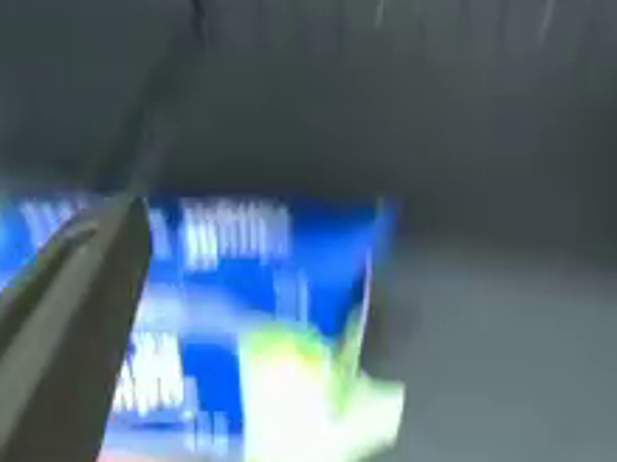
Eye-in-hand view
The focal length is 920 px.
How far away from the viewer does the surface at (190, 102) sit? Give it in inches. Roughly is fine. roughly 21 in
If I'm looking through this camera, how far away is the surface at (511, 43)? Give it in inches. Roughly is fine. roughly 21 in
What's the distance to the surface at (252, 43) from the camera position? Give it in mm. roughly 552 mm
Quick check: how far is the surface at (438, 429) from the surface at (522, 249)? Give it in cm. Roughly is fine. roughly 11 cm
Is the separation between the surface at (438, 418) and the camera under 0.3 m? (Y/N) N
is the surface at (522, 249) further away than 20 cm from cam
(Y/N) Y
